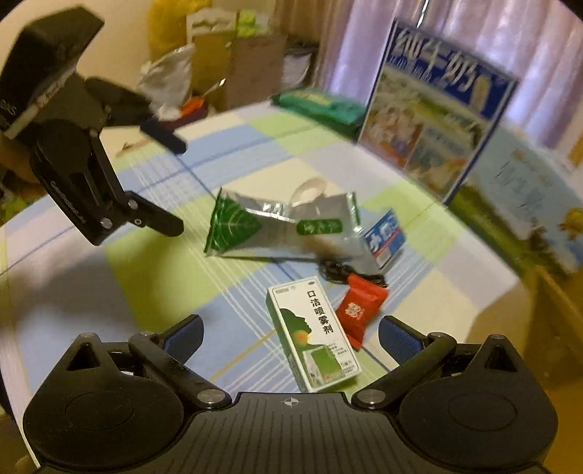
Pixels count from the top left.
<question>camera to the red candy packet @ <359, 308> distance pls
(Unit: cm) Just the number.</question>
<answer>27.0</answer>
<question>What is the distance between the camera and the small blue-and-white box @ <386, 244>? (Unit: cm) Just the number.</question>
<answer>31.4</answer>
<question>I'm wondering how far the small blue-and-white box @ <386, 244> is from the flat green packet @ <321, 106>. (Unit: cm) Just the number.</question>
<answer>36.2</answer>
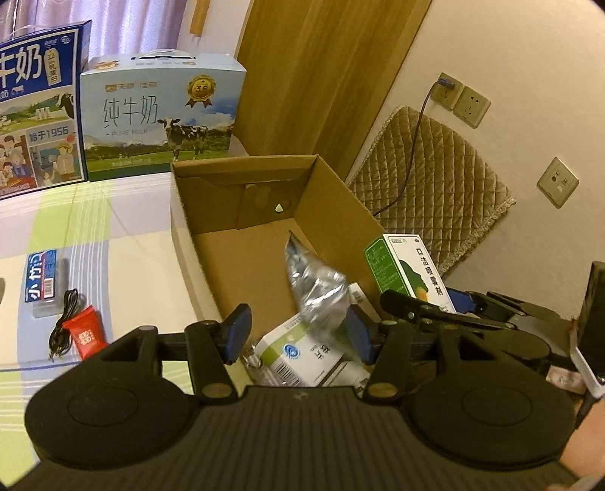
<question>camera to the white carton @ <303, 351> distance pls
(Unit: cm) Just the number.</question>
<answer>27.0</answer>
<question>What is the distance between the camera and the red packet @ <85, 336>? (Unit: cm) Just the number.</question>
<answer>22.6</answer>
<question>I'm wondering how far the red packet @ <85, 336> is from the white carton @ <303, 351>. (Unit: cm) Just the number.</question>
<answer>23.9</answer>
